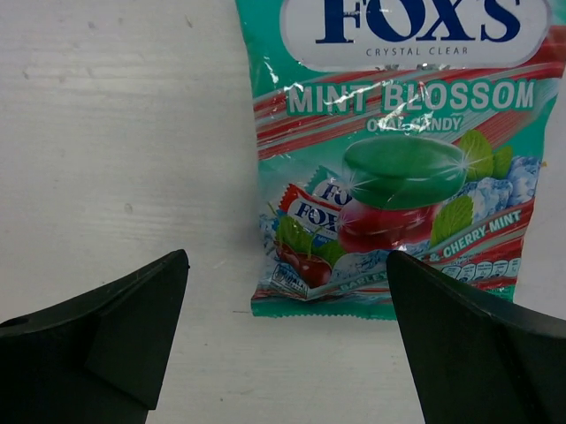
Query: What's the distance to pixel (255,160) from the camera position? Roughly is fine.
Result: From where the picture was taken, pixel (255,160) is about 17 cm away.
Query: Work out how far pixel (422,120) is from the camera's viewpoint. Roughly is fine.
Result: The camera depth at pixel (422,120) is 14 cm.
Query: Of the two, pixel (123,51) and pixel (160,382), which is closest to the camera?
Result: Of pixel (123,51) and pixel (160,382), the shallower in depth is pixel (160,382).
Query: How far away does pixel (299,185) sit from the point where this was shot? Roughly is fine.
Result: From the viewpoint of this photo, pixel (299,185) is 15 cm away.
Query: What depth does the camera see pixel (248,250) at? Roughly is fine.
Result: Pixel (248,250) lies at roughly 19 cm from the camera.
Query: Give me the depth of pixel (211,42). Roughly is fine.
Result: Measured from the camera, pixel (211,42) is 16 cm away.
Query: Tell me how far it is between pixel (422,120) and pixel (299,185). Roughly is fine.
Result: The segment joining pixel (422,120) and pixel (299,185) has a length of 6 cm.
